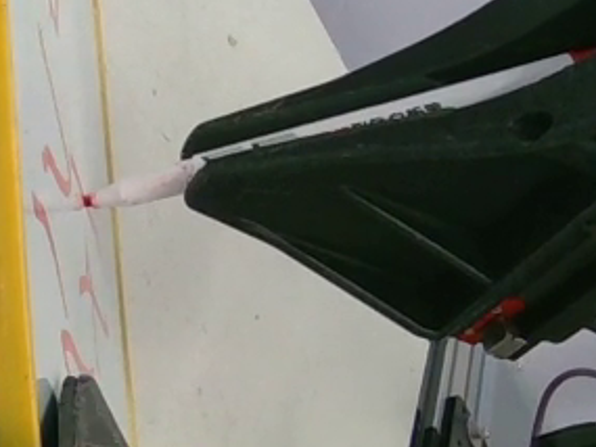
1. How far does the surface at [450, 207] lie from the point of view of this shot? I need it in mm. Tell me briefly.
The camera sees the surface at [450, 207] at a depth of 244 millimeters.
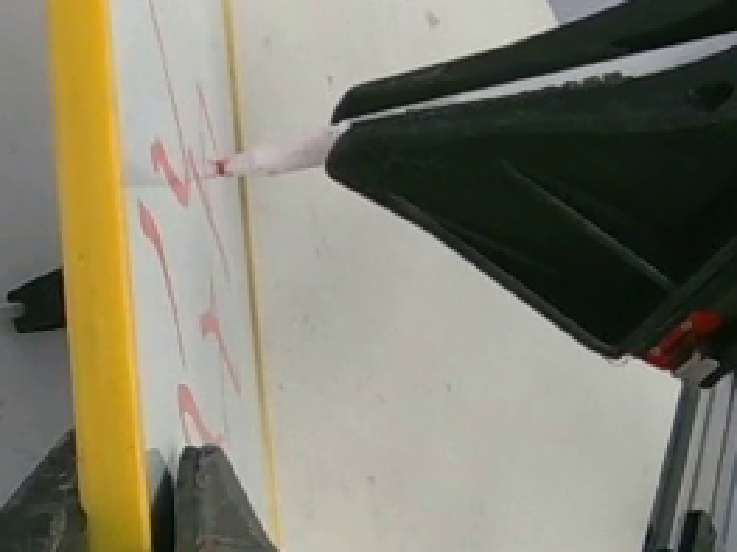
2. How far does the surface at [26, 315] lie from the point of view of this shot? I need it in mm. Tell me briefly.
The camera sees the surface at [26, 315] at a depth of 353 millimeters.
